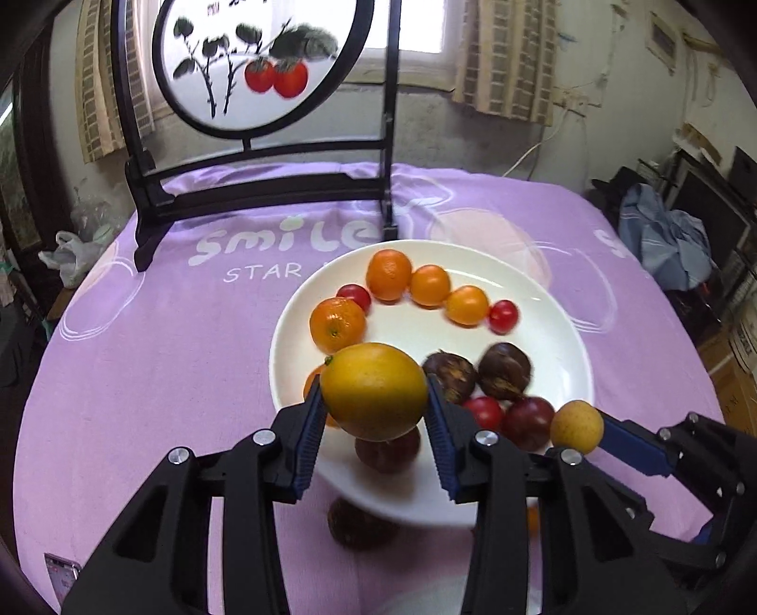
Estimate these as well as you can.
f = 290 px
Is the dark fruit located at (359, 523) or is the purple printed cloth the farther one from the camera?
Probably the purple printed cloth.
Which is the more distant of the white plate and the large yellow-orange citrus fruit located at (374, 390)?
My answer is the white plate.
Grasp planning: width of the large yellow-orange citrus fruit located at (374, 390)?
Best guess: 3.9 cm.
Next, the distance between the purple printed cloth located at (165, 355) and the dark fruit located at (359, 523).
That's roughly 21.8 cm.
